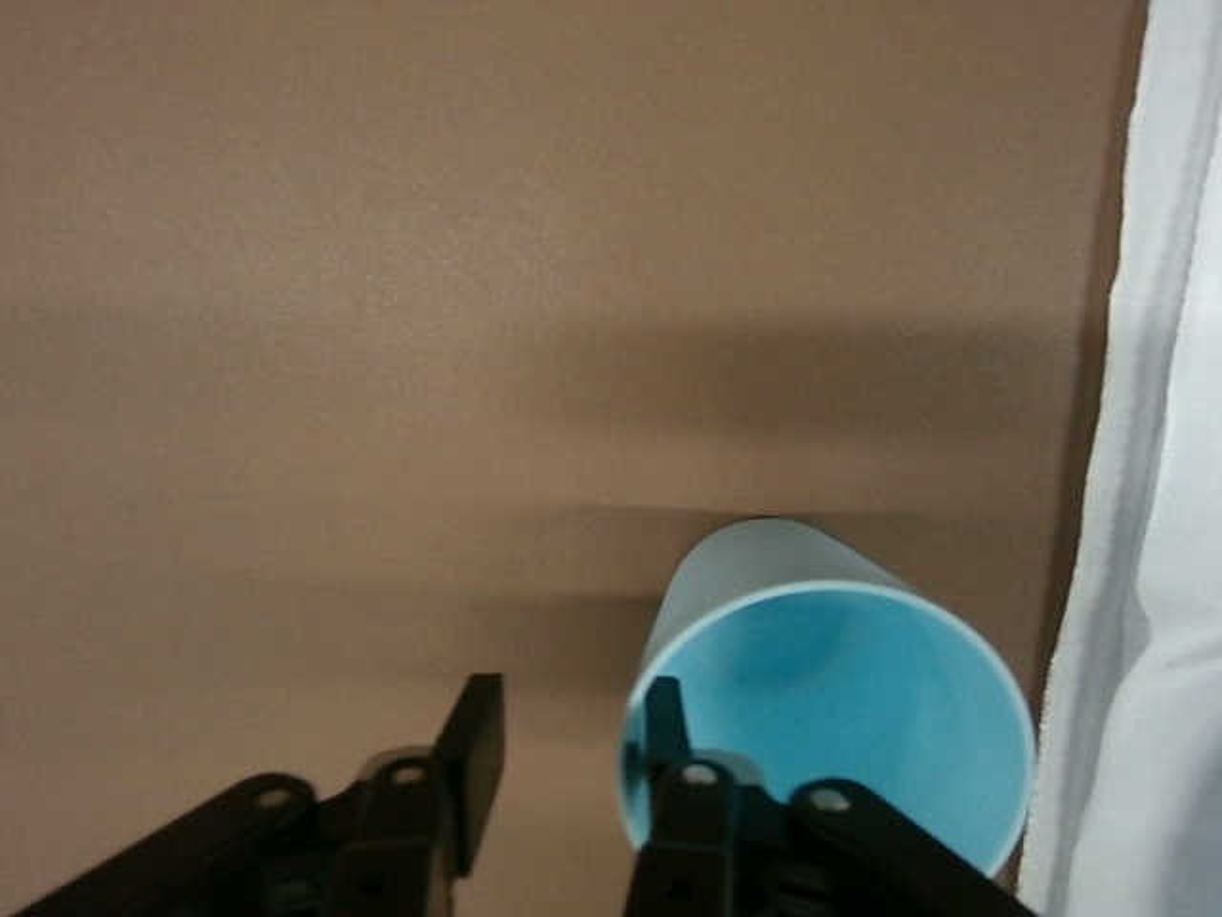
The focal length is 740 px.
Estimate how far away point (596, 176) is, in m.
0.196
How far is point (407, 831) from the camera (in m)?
0.098
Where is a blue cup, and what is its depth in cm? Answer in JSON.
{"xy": [816, 669], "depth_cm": 21.6}
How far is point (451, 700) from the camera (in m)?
0.225
